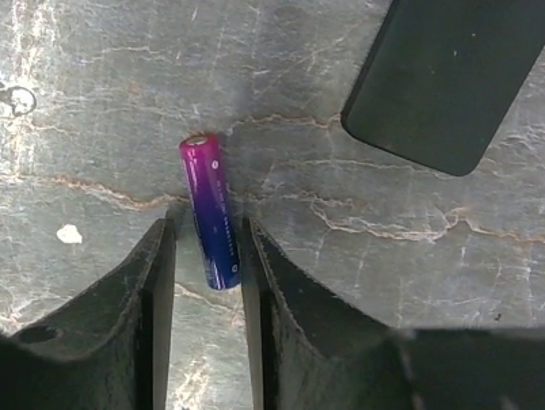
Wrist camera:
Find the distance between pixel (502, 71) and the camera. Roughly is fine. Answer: Around 14 centimetres
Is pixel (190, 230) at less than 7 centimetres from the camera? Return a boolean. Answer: False
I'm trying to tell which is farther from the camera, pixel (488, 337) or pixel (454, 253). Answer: Pixel (454, 253)
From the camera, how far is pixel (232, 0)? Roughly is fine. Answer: Around 13 centimetres
